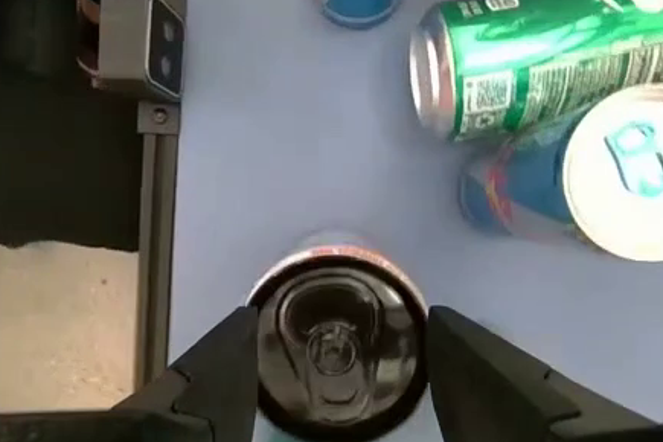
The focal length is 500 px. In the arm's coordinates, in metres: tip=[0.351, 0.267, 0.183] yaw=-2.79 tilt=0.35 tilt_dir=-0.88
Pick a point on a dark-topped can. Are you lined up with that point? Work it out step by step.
Dark-topped can: at (331, 346)
Spot straight below the gripper: (346, 317)
Offset right in the picture ≈ -0.004 m
Offset up in the picture ≈ -0.007 m
Picture right, in the arm's axes = (cos(yaw), sin(yaw)) = (cos(-2.79), sin(-2.79)) = (-0.939, -0.344)
Picture up, in the arm's axes = (-sin(yaw), cos(yaw)) = (0.344, -0.939)
Move = offset right × picture right + offset up × picture up = -0.004 × (-0.939, -0.344) + (-0.007) × (0.344, -0.939) = (0.001, 0.008) m
Target = tip + move = (0.351, 0.267) + (0.001, 0.008) = (0.352, 0.275) m
Length of the move = √(0.001² + 0.008²) = 0.008 m
Lined up (within 0.02 m)? 0.008 < 0.02, so yes
